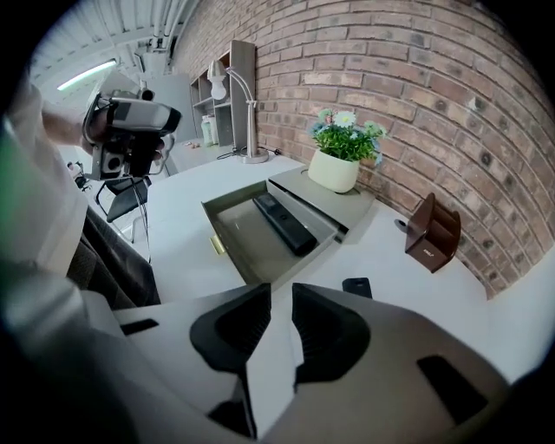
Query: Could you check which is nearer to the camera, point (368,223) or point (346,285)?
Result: Point (346,285).
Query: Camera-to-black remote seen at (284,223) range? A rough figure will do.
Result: 25 centimetres.
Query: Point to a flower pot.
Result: (334,169)
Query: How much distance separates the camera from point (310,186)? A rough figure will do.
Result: 32 centimetres.
